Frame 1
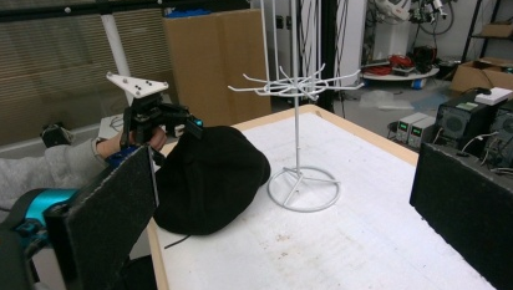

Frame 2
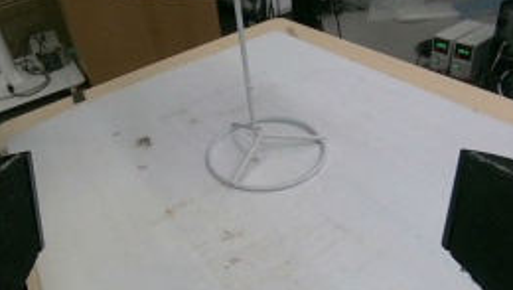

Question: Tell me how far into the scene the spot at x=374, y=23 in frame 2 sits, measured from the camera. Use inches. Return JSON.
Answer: {"result_in": 102}

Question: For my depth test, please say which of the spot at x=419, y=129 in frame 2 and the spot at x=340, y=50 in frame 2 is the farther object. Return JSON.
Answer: {"result": "spot at x=340, y=50 in frame 2"}

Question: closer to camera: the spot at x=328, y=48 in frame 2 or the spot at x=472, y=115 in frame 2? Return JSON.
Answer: {"result": "spot at x=472, y=115 in frame 2"}

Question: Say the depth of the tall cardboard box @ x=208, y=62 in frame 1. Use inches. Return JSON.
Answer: {"result_in": 80}

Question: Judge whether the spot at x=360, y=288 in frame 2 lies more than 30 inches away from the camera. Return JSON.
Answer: {"result": false}

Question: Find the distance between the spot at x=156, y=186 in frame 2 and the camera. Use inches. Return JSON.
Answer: {"result_in": 19}

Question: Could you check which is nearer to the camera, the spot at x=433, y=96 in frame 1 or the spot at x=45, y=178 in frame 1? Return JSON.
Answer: {"result": "spot at x=45, y=178 in frame 1"}

